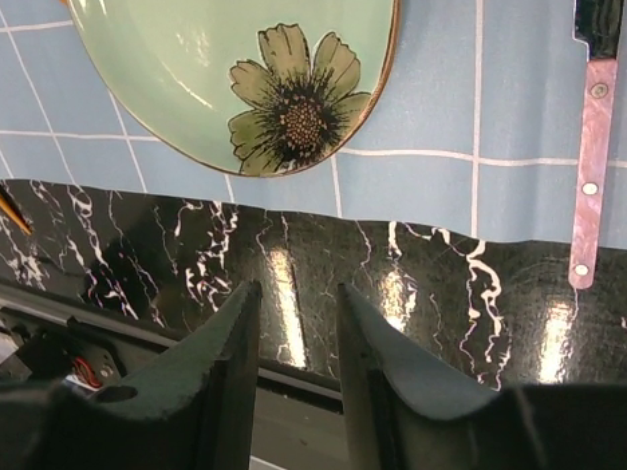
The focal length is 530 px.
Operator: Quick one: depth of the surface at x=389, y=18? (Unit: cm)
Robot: 22.4
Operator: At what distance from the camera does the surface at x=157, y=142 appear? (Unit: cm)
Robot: 36.4
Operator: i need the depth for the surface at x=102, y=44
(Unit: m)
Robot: 0.310
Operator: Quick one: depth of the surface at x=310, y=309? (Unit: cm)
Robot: 39.4
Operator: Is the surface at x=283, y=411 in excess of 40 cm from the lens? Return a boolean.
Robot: true
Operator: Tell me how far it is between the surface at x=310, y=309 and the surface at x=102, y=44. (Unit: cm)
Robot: 22.7
